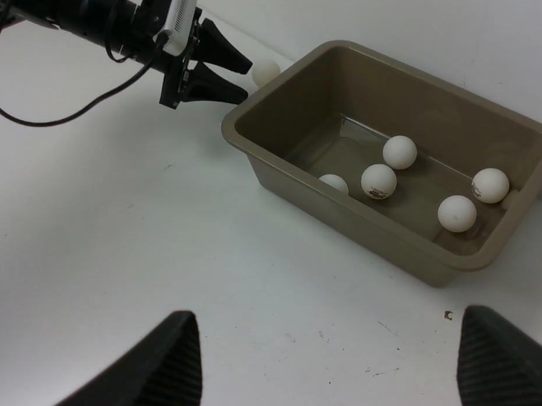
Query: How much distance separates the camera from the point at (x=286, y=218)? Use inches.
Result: That's 23.5 inches.
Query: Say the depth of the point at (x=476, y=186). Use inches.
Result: 22.7 inches from the camera.
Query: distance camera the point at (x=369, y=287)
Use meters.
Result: About 0.530 meters from the camera.
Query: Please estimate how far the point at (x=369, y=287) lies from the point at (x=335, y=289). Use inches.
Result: Straight line: 1.4 inches.
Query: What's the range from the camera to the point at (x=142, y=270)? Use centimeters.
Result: Close to 55.6 centimeters.
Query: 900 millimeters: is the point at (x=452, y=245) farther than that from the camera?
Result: No.
